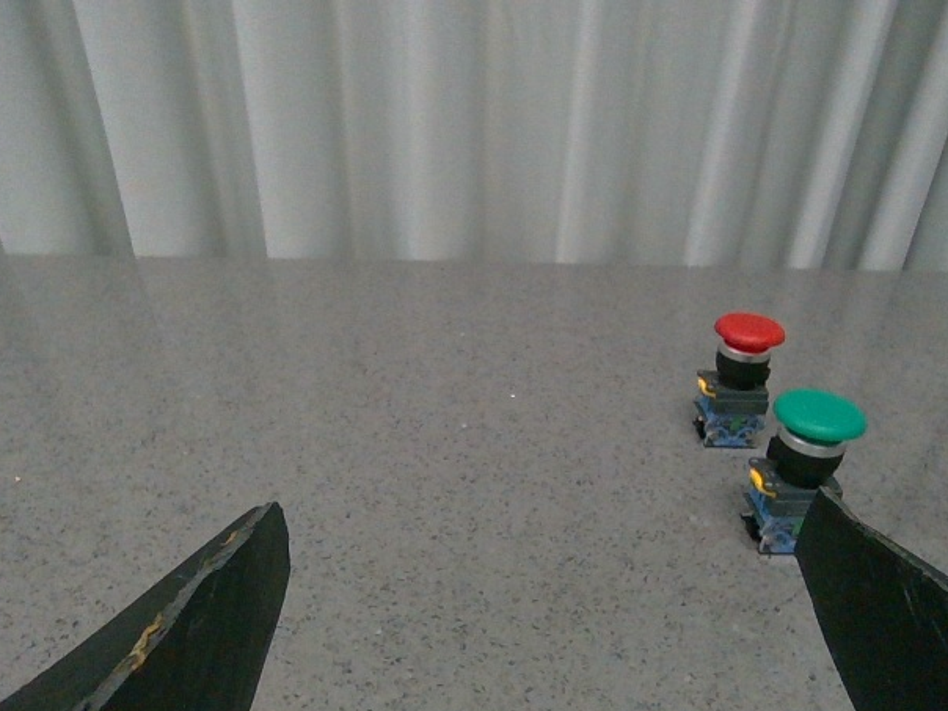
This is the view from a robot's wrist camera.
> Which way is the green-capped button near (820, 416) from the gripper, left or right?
Right.
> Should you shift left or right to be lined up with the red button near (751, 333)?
Right, I think.
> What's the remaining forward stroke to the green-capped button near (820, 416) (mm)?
152 millimeters forward.
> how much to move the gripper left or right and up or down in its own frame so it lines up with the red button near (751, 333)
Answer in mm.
Go 143 millimeters right and 82 millimeters down.
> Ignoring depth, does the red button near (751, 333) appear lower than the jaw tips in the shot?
No.
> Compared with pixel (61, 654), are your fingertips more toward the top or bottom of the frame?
The fingertips are closer to the top edge than pixel (61, 654).
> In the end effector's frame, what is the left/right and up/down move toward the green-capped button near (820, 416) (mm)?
Shift 142 millimeters right and 82 millimeters down.
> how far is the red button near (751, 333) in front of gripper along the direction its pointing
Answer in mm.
Close to 237 millimeters.
